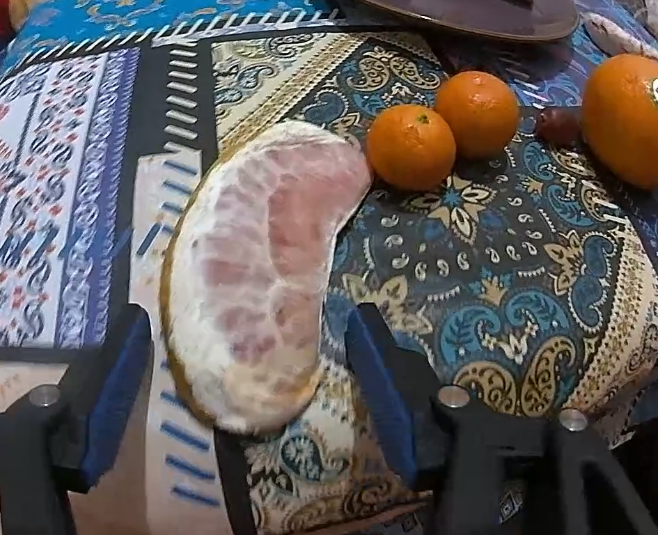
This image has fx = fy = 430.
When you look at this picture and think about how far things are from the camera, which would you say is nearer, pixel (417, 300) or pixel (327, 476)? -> Pixel (327, 476).
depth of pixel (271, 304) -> 11.3 centimeters.
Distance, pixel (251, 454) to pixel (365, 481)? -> 3.6 centimeters.
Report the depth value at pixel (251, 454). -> 11.3 centimeters.
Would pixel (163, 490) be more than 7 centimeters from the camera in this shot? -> Yes.
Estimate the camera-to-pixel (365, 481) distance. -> 11.9 centimeters.
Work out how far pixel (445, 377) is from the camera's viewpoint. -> 12.5 centimeters.
